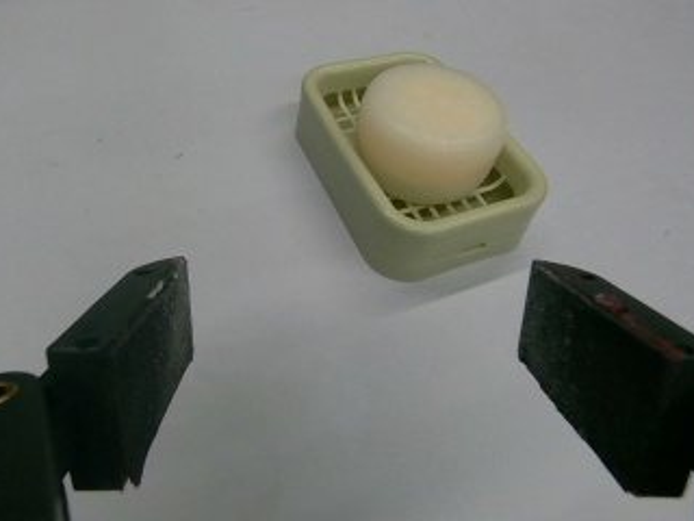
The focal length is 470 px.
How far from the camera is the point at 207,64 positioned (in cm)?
29.0

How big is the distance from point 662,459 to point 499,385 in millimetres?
126

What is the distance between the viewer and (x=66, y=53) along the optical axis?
277mm

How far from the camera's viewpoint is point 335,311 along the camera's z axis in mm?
202

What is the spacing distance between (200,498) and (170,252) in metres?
0.103

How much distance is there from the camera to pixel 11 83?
0.256m

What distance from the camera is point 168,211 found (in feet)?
0.722

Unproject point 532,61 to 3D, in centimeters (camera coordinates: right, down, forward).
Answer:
(12.9, -13.9, 34.0)

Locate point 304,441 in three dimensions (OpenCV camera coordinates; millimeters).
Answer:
(-16, 66, 170)

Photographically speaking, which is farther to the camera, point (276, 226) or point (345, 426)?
point (276, 226)

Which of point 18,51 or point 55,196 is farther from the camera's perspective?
point 18,51

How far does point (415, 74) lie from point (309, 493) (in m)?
0.181

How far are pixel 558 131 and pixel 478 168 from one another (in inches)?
4.79

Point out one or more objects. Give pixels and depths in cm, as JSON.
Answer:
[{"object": "round pale soap", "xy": [430, 131], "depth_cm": 20.0}]

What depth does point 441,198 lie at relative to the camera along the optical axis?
0.215 m

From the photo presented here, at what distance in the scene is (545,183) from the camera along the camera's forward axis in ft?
0.715

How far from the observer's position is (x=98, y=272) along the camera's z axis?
19.6 cm

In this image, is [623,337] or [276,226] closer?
[623,337]
